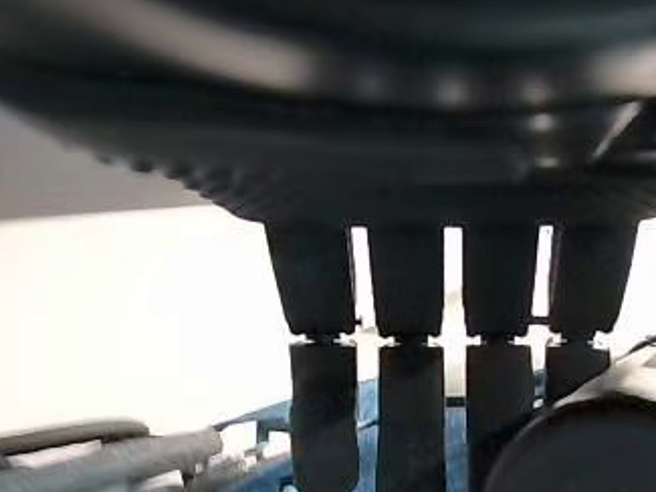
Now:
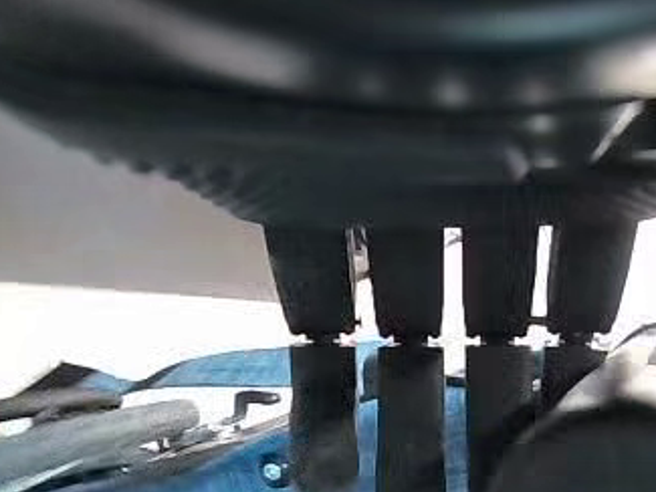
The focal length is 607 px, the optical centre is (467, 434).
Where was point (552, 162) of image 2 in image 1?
on the gripper
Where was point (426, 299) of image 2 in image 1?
on the gripper
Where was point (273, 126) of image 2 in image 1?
on the gripper
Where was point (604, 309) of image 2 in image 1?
on the gripper
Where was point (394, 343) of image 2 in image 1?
on the gripper
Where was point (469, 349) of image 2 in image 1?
on the gripper
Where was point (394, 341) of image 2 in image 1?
on the gripper
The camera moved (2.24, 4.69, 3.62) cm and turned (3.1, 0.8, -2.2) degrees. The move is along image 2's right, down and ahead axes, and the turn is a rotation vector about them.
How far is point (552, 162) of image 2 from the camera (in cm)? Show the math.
Same point in image 1: it moves with the camera, so can't triangulate
Estimated depth ≈ 6.6 cm
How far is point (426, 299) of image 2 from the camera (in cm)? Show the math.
Same point in image 1: it moves with the camera, so can't triangulate
Estimated depth ≈ 11.5 cm
